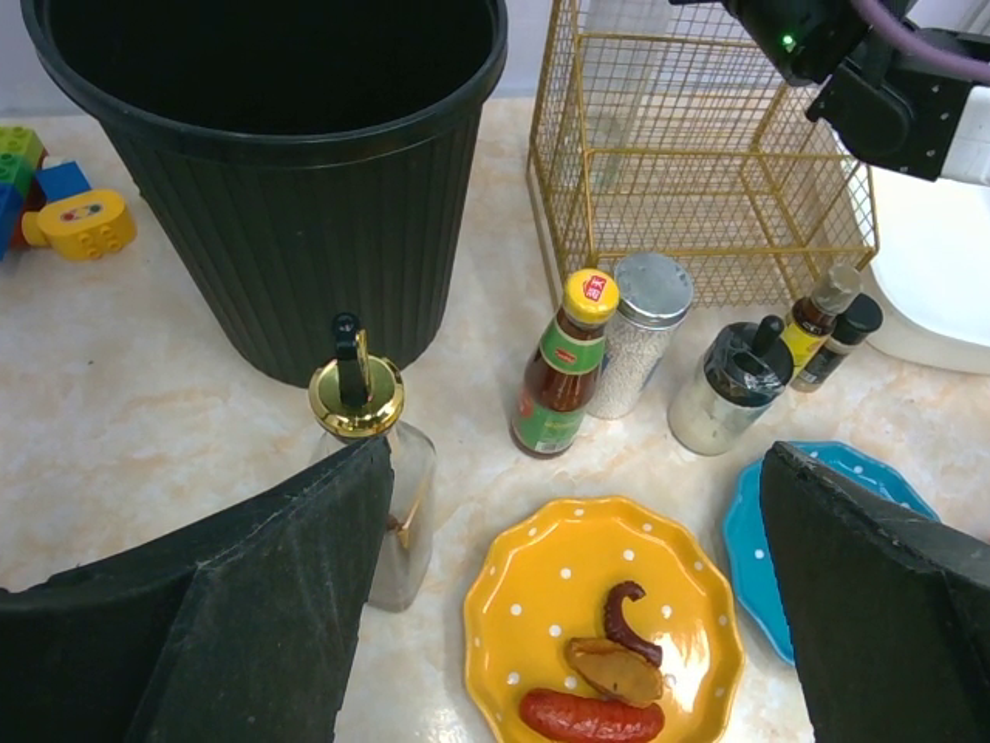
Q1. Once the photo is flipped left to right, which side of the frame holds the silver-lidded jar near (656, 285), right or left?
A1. Left

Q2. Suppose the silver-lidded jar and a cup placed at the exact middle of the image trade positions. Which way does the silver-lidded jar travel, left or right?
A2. Left

